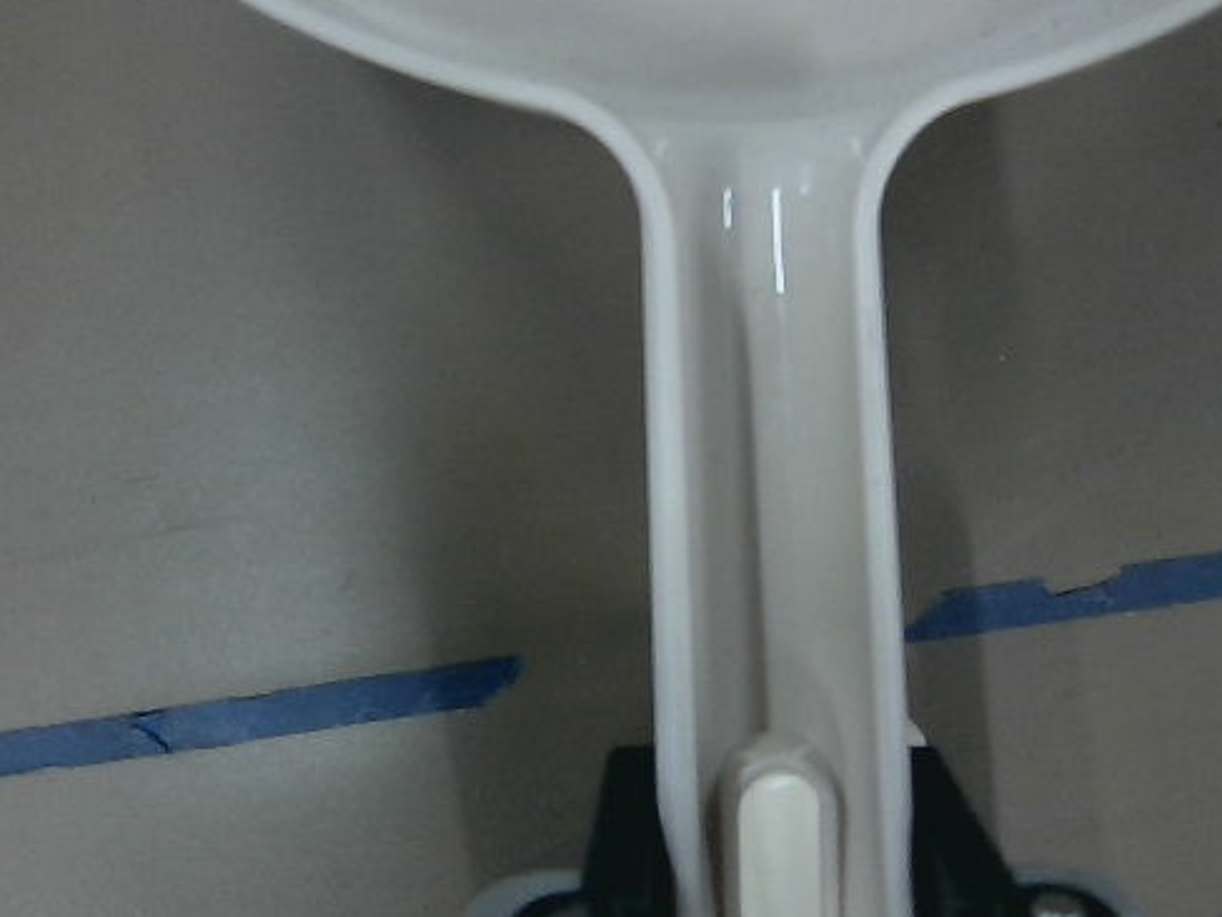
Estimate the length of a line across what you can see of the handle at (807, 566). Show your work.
Actual span ≈ 3.0 cm
Opposite edges: (653, 572), (896, 563)
Span in the image = √((896 − 653)² + (572 − 563)²) = 243 px
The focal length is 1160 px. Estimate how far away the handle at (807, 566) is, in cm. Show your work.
Depth = focal length × actual span / span in the image = 1160 × 3.0 / 243 = 14.3 cm
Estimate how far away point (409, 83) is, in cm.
22.9
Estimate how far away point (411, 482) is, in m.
0.241
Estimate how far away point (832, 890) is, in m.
0.118
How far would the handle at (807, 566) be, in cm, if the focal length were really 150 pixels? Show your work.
Depth = focal length × actual span / span in the image = 150 × 3.0 / 243 = 1.9 cm
